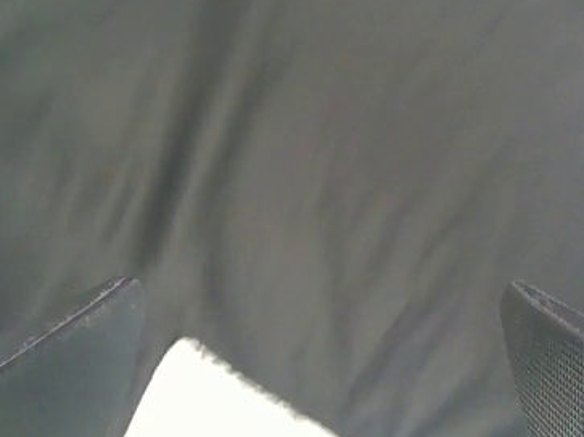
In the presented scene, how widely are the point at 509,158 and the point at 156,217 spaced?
207 millimetres

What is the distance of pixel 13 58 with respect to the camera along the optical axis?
0.694ft

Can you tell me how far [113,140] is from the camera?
23.7 centimetres

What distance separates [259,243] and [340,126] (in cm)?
6.5

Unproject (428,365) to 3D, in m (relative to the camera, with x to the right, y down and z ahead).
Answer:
(0.083, 0.089, 0.377)

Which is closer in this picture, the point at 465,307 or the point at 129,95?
the point at 129,95

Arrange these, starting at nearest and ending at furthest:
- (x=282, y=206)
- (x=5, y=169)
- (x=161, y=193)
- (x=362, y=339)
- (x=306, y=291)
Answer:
(x=5, y=169) → (x=161, y=193) → (x=282, y=206) → (x=306, y=291) → (x=362, y=339)

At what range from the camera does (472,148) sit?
1.104 ft

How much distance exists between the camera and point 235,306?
28.9cm

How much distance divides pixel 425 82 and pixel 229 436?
0.20m

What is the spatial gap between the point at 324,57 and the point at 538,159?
16.8cm

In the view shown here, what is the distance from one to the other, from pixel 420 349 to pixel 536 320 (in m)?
0.25

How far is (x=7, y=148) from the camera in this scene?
0.719ft

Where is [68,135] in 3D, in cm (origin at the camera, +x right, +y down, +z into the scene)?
(-7.9, -3.0, 22.8)

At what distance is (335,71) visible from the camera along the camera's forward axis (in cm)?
27.7

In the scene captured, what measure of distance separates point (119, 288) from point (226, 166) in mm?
131

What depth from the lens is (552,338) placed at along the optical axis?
113mm

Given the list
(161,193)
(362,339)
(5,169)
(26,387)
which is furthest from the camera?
(362,339)

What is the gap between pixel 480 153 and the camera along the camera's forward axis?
342mm

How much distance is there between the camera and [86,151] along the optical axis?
0.765 ft

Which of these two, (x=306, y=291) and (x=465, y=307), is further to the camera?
(x=465, y=307)

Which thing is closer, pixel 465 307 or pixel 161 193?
pixel 161 193

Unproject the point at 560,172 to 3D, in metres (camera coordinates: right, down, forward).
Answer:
(0.167, -0.029, 0.385)
